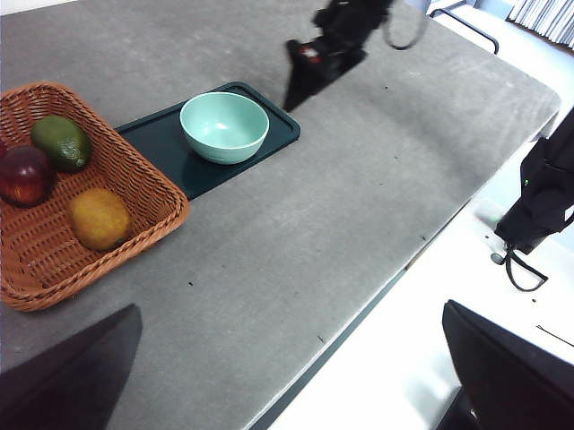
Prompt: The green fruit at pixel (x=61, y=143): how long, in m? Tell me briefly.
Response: It measures roughly 0.073m.

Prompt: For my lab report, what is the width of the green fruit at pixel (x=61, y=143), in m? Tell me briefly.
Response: Around 0.050m across.

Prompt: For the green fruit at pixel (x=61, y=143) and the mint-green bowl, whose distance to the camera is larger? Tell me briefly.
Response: I think the mint-green bowl.

